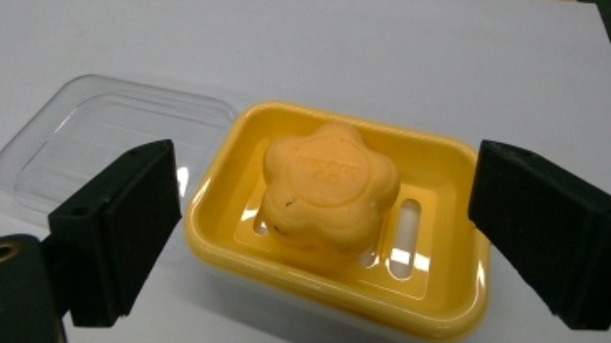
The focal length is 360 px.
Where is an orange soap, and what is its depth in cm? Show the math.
Location: (331, 186)
Edge pixels: (264, 158), (386, 209)
Span in pixels = sqrt((386 - 264)^2 + (209 - 158)^2) = 132 px
Actual span: about 6.0 cm
Distance = focal length * actual span / span in pixels = 360 * 6.0 / 132 = 16.4 cm
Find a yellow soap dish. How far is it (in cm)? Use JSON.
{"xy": [216, 219], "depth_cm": 17.3}
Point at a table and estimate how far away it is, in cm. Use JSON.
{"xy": [406, 45], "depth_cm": 27.7}
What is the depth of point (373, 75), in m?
0.259
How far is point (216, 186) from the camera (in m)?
0.174
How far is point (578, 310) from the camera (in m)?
0.066
